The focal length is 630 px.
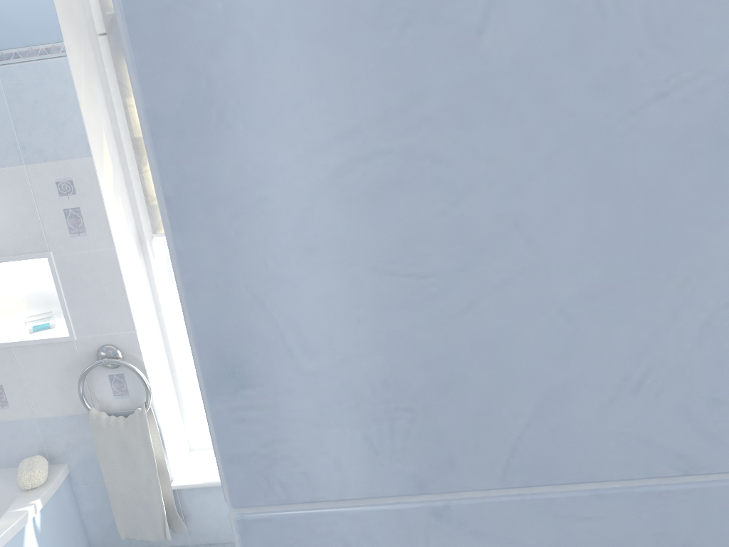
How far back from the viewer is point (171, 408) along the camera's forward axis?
266 cm

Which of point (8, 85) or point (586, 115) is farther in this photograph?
point (8, 85)

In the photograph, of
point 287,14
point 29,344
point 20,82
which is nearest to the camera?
point 287,14

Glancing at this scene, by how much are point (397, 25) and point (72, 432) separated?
109 inches

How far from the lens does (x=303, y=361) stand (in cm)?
22

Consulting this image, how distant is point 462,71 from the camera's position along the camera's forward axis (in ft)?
0.63

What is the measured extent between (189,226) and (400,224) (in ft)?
0.23

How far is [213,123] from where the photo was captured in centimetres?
20

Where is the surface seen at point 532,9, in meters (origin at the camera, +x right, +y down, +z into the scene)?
(0.05, -0.08, 0.19)

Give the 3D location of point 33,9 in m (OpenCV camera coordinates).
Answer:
(-1.09, -0.87, 2.08)

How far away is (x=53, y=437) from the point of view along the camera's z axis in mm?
2581

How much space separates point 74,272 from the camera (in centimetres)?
235

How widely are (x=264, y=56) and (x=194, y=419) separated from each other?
273 centimetres

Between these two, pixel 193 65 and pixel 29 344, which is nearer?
pixel 193 65

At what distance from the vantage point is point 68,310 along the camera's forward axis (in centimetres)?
240

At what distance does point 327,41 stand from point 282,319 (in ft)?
0.30

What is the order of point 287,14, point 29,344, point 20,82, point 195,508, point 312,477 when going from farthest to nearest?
point 195,508 > point 29,344 > point 20,82 > point 312,477 > point 287,14

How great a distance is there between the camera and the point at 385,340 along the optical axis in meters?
0.22

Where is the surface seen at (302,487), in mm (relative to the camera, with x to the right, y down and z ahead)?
(-24, 82, 241)

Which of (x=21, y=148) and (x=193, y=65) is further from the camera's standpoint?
(x=21, y=148)

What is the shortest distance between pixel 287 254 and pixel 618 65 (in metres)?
0.12

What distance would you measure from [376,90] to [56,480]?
2771mm

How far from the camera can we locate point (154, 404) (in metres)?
2.51
